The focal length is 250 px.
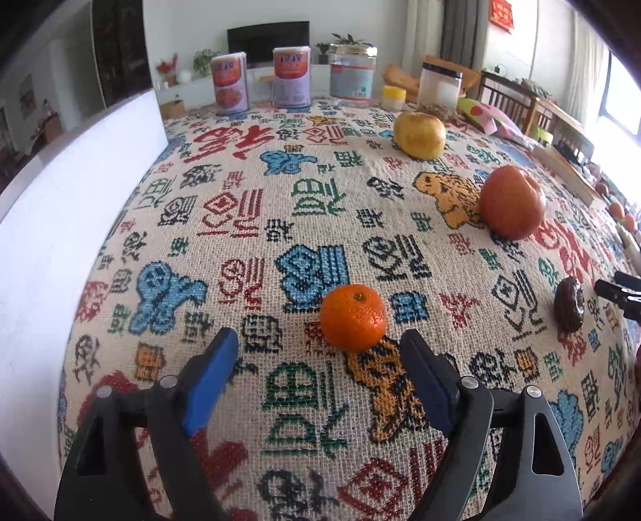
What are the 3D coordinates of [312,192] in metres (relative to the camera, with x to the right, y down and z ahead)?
(-0.004, -0.061, 0.204)

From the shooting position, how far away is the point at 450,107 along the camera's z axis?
372mm

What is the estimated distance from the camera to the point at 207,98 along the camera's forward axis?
2076mm

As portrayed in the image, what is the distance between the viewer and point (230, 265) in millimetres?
154

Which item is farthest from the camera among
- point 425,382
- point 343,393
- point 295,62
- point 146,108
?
point 295,62

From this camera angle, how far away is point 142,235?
17.4 cm

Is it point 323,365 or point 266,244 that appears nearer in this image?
point 323,365

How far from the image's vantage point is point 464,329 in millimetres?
125

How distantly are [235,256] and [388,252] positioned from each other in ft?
0.337

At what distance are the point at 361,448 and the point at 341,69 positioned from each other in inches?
19.59

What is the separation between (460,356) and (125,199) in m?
0.328

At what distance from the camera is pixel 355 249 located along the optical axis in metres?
0.164

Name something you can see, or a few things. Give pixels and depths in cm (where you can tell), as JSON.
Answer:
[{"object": "red apple", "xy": [512, 202], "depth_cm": 15.4}, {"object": "white board", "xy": [60, 225]}, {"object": "yellow pear", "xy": [420, 134], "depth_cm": 22.6}, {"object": "small orange", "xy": [353, 317], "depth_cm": 10.5}, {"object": "dark brown fruit", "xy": [569, 303]}]

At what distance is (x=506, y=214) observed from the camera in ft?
0.527

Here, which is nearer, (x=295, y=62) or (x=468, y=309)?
(x=468, y=309)

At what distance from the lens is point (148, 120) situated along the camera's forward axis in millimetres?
230

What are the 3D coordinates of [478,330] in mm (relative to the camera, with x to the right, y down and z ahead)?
(98, 40, 123)

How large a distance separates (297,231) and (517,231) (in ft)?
0.606
